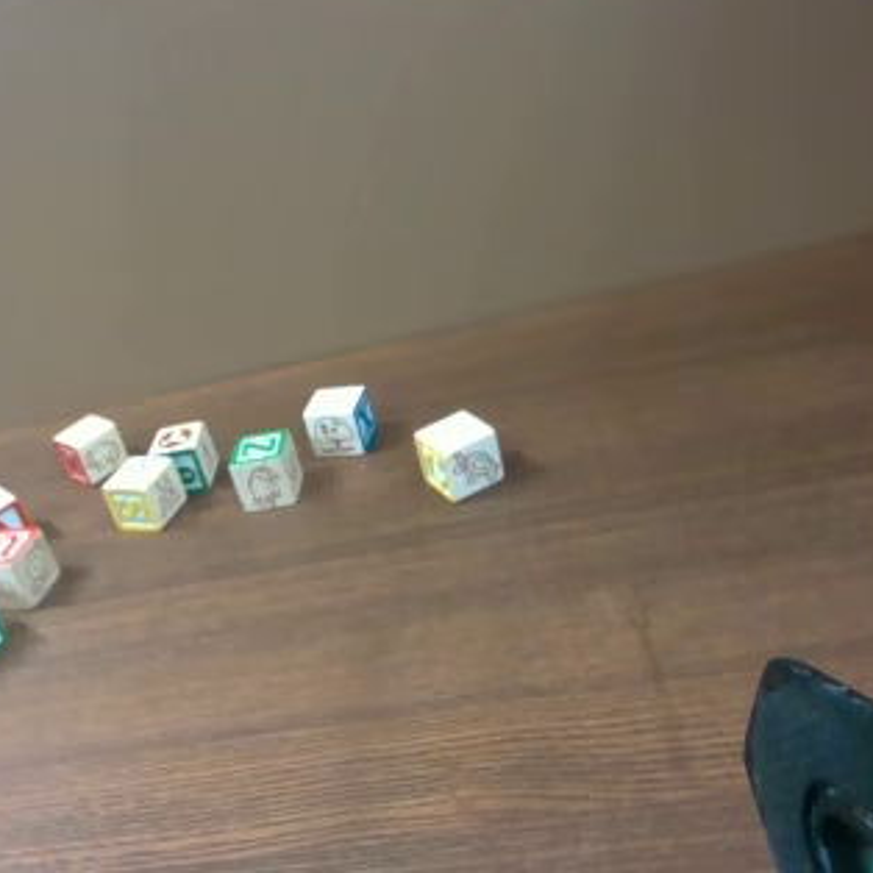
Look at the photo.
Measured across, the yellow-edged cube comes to four centimetres.
